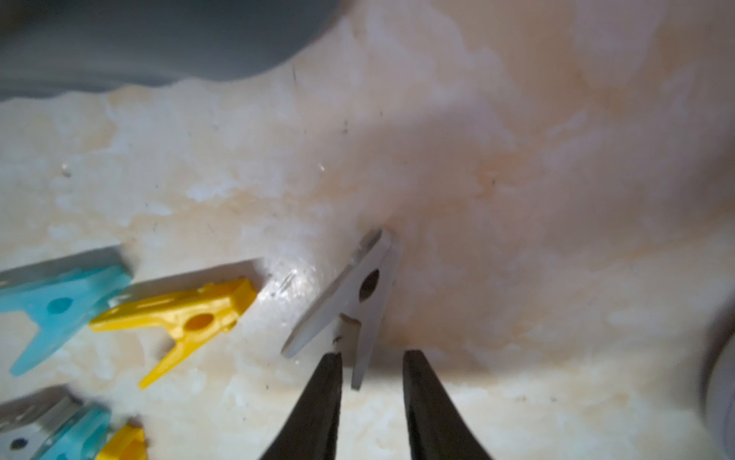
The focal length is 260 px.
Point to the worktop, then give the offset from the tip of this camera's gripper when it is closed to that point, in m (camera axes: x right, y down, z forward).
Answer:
(517, 160), offset (0.046, -0.070, -0.014)

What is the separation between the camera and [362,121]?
0.08m

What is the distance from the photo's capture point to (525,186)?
0.273 ft

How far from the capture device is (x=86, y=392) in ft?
0.36

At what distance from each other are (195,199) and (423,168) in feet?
0.25

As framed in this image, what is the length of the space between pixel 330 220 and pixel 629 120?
96 millimetres

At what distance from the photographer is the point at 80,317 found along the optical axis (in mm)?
88

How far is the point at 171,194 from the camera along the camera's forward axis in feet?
0.28

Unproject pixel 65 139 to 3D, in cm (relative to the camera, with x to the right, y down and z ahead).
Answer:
(-9.7, -2.6, 8.2)

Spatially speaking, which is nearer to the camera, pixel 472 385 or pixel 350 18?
pixel 350 18

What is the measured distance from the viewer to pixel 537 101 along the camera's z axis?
7.7cm

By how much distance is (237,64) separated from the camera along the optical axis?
7.2 centimetres

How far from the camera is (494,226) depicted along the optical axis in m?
0.09

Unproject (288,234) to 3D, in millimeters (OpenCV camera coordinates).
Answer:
(-28, 3, 89)

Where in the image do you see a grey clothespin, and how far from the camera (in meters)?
(358, 294), 0.092 meters

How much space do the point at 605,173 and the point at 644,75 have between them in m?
0.03

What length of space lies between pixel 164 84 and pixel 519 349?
0.482 ft

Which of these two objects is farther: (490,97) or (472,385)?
(472,385)
